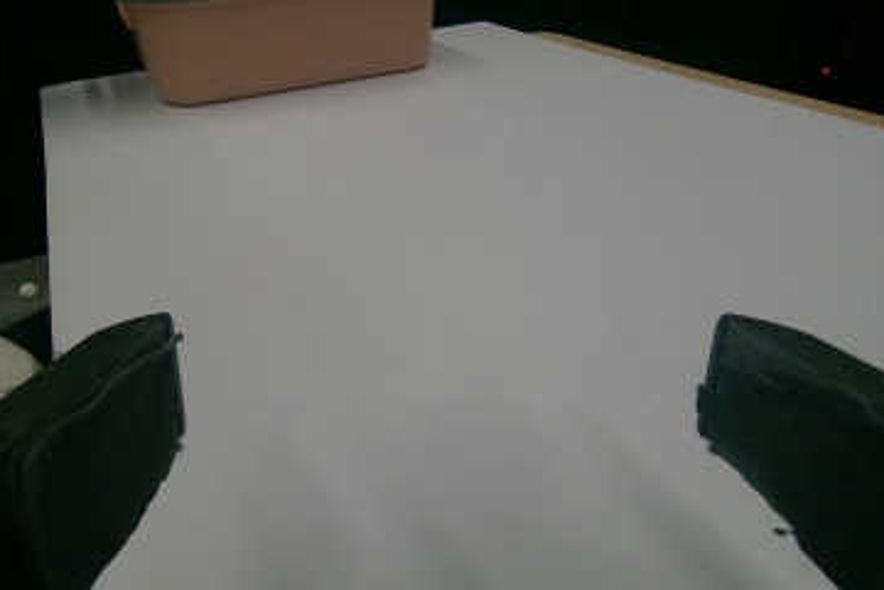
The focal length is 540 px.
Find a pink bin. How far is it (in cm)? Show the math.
Pixel: (276, 43)
Opposite edges: (141, 52), (428, 52)
Size in pixels = 428 − 141 = 287 px
Actual size ≈ 23.5 cm
Depth = focal length × actual size / size in pixels = 540 × 23.5 / 287 = 44.2 cm
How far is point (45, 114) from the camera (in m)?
0.42
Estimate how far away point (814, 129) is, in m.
0.37
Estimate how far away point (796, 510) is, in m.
0.07
